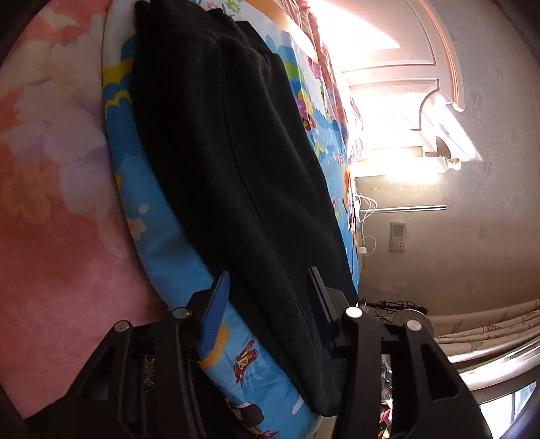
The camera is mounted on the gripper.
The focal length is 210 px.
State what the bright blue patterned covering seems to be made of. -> It seems to be made of fabric.
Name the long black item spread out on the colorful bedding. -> It looks like a pair of black pants.
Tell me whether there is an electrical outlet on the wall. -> Yes, there is one.
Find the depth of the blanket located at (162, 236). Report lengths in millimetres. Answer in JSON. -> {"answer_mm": 120}
